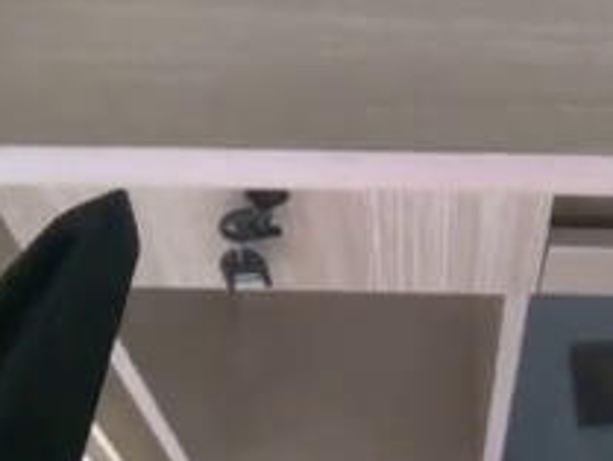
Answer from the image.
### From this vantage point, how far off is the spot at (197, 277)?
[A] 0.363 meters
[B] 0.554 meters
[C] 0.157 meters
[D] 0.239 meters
[B] 0.554 meters

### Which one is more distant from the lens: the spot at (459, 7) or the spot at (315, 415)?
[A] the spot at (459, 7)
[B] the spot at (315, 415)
[B] the spot at (315, 415)

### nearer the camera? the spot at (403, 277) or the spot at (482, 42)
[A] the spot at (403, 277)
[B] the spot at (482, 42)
[B] the spot at (482, 42)

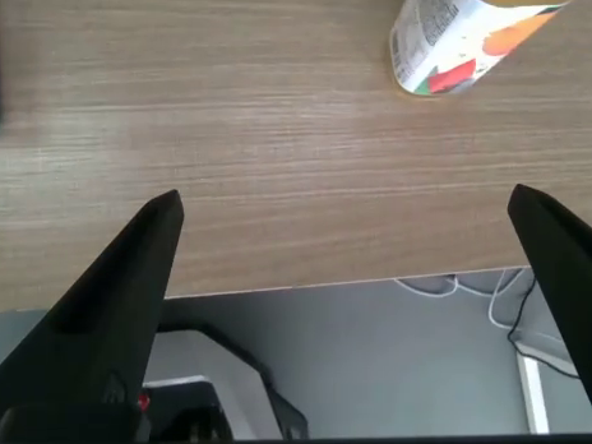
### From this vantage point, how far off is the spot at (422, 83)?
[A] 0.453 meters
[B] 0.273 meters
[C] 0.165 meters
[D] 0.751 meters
[B] 0.273 meters

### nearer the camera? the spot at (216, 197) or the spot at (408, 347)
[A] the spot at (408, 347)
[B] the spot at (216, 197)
[B] the spot at (216, 197)

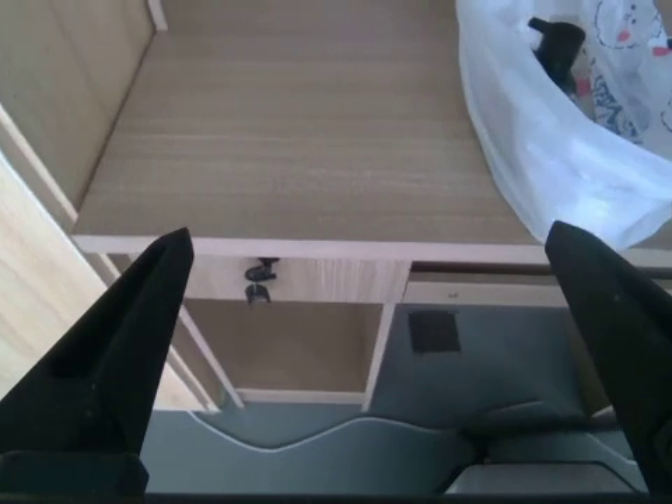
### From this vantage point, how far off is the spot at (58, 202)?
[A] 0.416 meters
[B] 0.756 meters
[A] 0.416 meters

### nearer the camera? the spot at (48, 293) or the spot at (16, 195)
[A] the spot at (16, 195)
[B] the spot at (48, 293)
[A] the spot at (16, 195)

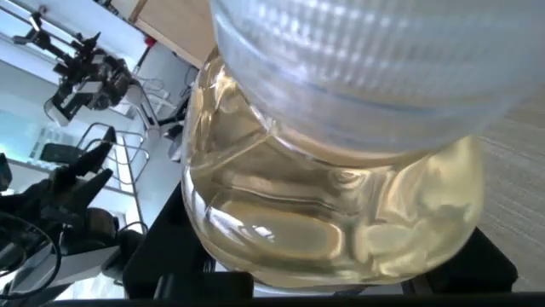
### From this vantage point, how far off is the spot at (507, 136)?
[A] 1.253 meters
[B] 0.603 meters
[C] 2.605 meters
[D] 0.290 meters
[D] 0.290 meters

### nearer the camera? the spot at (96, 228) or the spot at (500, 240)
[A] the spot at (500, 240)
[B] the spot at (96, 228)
[A] the spot at (500, 240)

